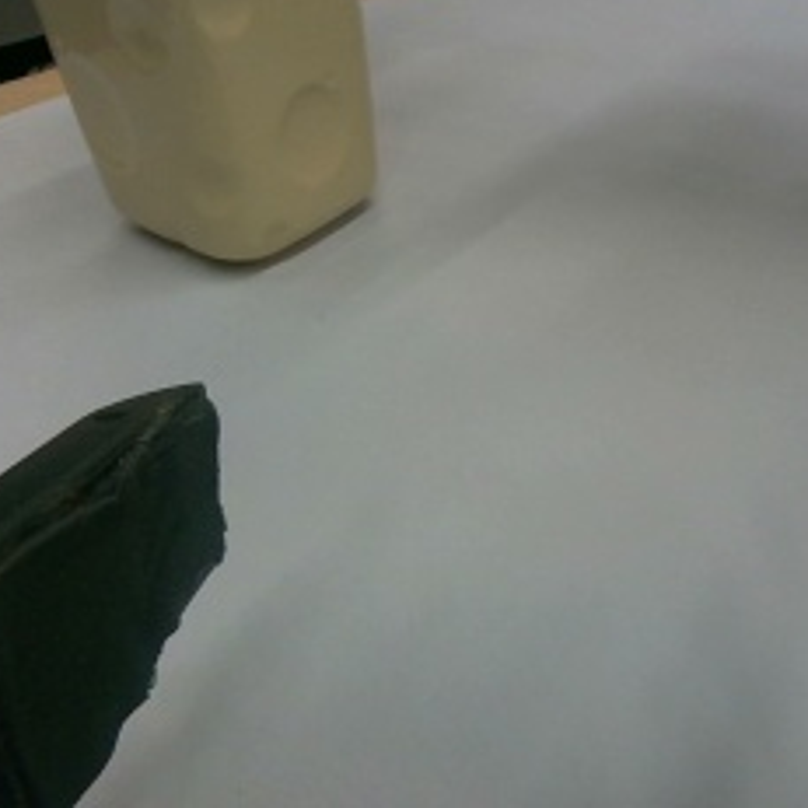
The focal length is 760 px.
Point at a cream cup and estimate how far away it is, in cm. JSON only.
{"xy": [215, 110], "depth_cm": 22.9}
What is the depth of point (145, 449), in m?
0.075
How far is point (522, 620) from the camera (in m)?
0.174
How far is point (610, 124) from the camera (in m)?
0.373
